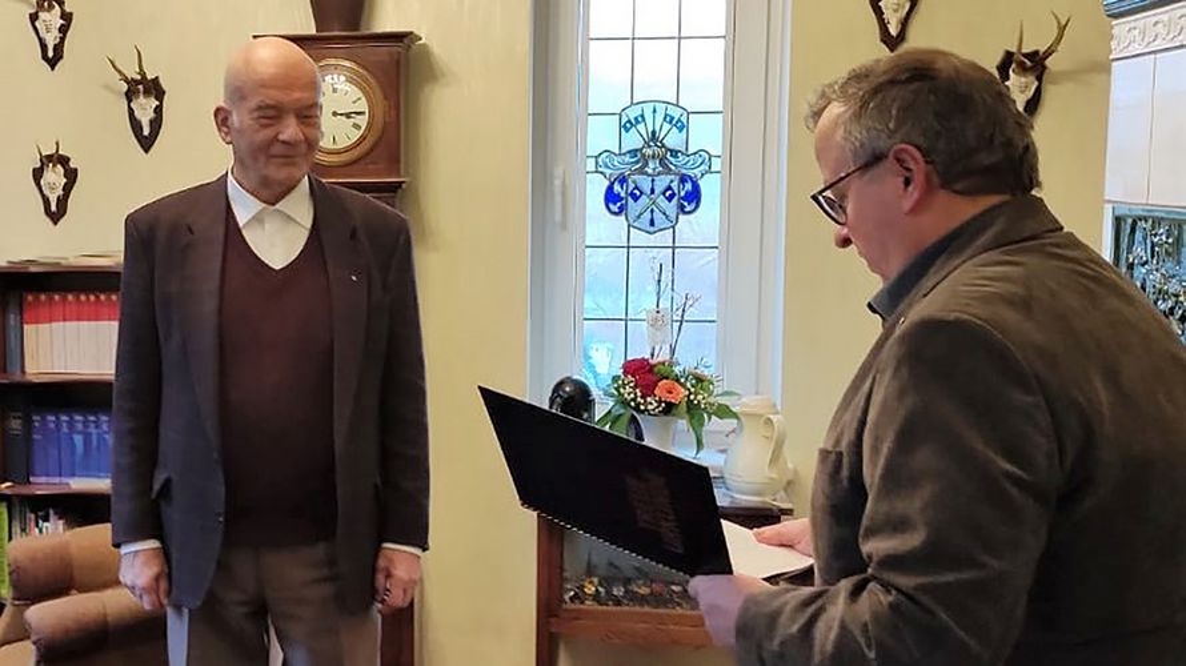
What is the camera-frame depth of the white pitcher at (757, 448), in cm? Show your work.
Edges: (758, 395), (758, 500)
Physical span across the line of sight ~ 24.0 cm
Span in the image = 500 - 395 = 105 px
Focal length ~ 1110 px
Distance from the camera = focal length * physical span / span in the image = 1110 * 24.0 / 105 = 253.7 cm
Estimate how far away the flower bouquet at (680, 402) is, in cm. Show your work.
Edges: (609, 381), (737, 418)
Physical span across the line of sight ~ 31.5 cm
Span in the image = sqrt((737 - 609)**2 + (418 - 381)**2) = 133 px
Distance from the camera = focal length * physical span / span in the image = 1110 * 31.5 / 133 = 262.9 cm
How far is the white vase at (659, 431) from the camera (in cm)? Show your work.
Edges: (636, 420), (679, 420)
Physical span across the line of sight ~ 10.2 cm
Span in the image = 679 - 636 = 43 px
Distance from the camera = focal length * physical span / span in the image = 1110 * 10.2 / 43 = 263.3 cm
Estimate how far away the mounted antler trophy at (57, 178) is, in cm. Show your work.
Edges: (38, 146), (63, 219)
Physical span across the line of sight ~ 19.7 cm
Span in the image = sqrt((63 - 38)**2 + (219 - 146)**2) = 77 px
Distance from the camera = focal length * physical span / span in the image = 1110 * 19.7 / 77 = 284.0 cm
